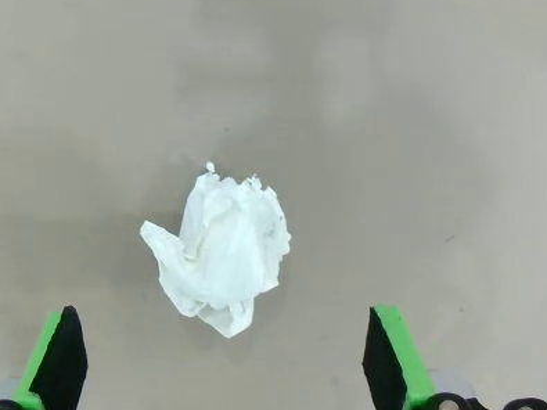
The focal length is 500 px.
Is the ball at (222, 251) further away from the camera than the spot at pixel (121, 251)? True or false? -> False
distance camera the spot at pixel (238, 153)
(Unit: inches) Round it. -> 8 inches
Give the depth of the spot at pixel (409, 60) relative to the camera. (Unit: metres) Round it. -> 0.20 metres
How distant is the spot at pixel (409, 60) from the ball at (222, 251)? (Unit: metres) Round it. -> 0.11 metres
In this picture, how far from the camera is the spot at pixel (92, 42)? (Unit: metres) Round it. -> 0.19 metres
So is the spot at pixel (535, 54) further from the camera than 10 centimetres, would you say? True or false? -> True
